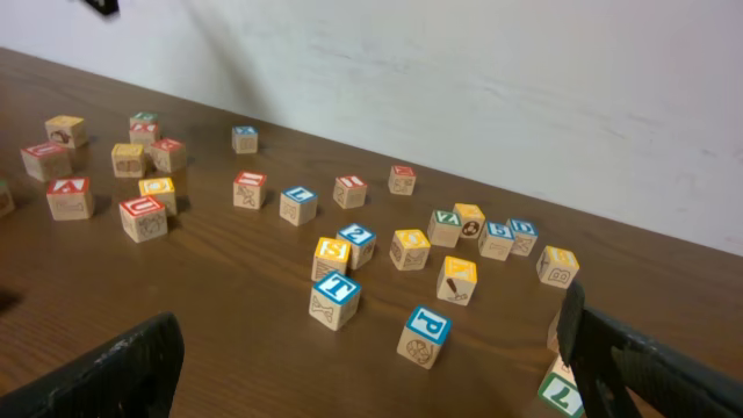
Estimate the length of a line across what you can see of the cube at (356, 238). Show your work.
Actual size ≈ 4.0 cm
Edges: (350, 224), (366, 260)
Size in the image = √((366 - 350)² + (260 - 224)²) = 39 px
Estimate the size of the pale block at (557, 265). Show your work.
Actual size ≈ 4.1 cm
Edges: (551, 285), (563, 250)
Size in the image = √((563 - 551)² + (285 - 250)²) = 37 px
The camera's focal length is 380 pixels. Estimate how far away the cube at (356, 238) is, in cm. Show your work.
Depth = focal length · actual size / size in the image = 380 · 4.0 / 39 = 39.0 cm
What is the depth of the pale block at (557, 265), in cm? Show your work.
Depth = focal length · actual size / size in the image = 380 · 4.1 / 37 = 42.1 cm
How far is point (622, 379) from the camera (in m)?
0.072
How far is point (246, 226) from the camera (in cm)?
40.2
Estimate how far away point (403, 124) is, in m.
0.607
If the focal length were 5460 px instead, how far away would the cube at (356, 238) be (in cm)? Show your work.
Depth = focal length · actual size / size in the image = 5460 · 4.0 / 39 = 560.0 cm
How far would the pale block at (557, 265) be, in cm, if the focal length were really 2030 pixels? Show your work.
Depth = focal length · actual size / size in the image = 2030 · 4.1 / 37 = 224.9 cm
